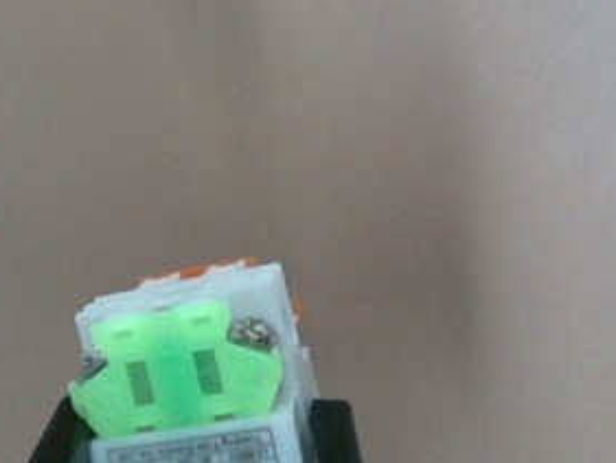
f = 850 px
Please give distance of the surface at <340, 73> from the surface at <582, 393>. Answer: roughly 118mm
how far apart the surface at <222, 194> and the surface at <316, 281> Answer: They're about 41mm apart.
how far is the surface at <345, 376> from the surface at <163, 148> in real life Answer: I'd say 93mm.
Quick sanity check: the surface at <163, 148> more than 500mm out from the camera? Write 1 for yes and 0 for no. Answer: 0
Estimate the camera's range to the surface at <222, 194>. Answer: I'd say 274mm.
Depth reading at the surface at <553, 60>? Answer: Looks like 244mm.
